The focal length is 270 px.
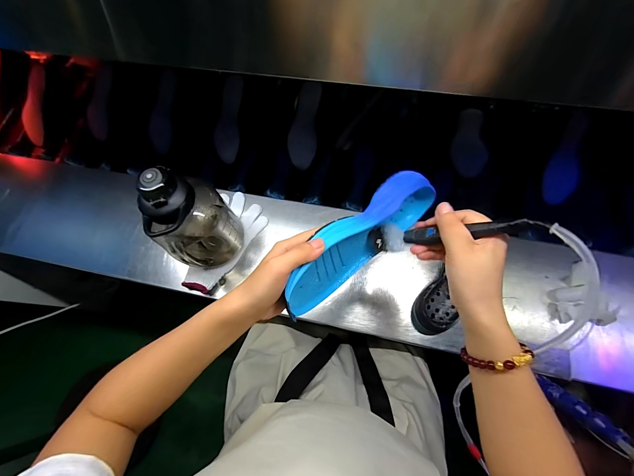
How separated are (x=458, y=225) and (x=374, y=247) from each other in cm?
11.4

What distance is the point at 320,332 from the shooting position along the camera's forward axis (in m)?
0.60

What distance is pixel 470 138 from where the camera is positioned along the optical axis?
1.996 feet

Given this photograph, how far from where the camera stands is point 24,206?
63.5 cm

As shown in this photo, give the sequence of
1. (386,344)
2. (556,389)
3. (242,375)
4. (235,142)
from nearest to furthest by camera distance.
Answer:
(556,389), (242,375), (386,344), (235,142)

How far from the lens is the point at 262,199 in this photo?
24.50 inches

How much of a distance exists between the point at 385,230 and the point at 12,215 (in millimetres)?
840

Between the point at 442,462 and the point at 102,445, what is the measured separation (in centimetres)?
41.9

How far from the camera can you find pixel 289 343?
529 mm

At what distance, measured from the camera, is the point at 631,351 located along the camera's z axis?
474 millimetres

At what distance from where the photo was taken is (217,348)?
0.947 feet

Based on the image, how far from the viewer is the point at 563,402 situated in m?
0.38

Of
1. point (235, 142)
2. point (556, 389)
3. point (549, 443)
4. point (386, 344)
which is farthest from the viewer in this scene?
point (235, 142)

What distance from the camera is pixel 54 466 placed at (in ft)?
0.64

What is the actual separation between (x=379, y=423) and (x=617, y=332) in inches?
19.13

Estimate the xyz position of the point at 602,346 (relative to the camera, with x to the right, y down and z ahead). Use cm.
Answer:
(49.6, 18.8, 47.8)

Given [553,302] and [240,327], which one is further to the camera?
[553,302]

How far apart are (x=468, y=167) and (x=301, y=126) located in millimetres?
392

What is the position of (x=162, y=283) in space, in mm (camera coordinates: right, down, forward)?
(-316, 92, 562)

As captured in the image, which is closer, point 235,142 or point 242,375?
point 242,375

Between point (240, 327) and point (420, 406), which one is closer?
point (240, 327)

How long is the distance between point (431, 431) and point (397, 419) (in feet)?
0.26

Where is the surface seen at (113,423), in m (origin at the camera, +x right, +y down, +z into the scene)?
(-0.190, 0.172, 0.256)
